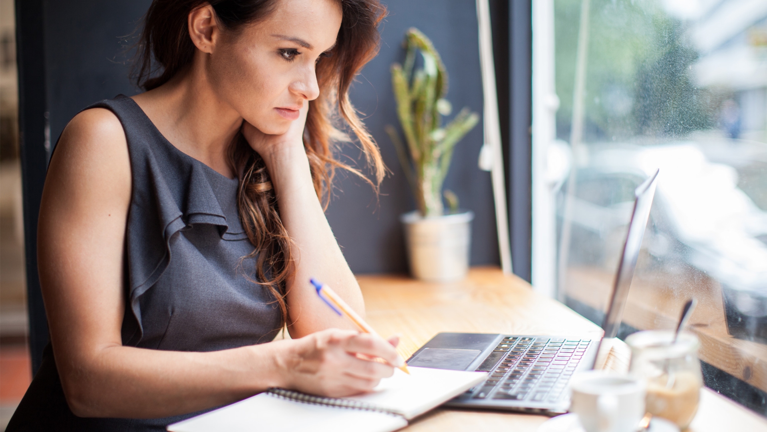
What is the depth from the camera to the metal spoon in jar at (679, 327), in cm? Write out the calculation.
Edges: (693, 298), (667, 384)
True size across the line of sight ≈ 10.3 cm
Apparent size = √((693 - 667)² + (384 - 298)²) = 90 px
Focal length ≈ 560 px
Depth = focal length × true size / apparent size = 560 × 10.3 / 90 = 64.1 cm
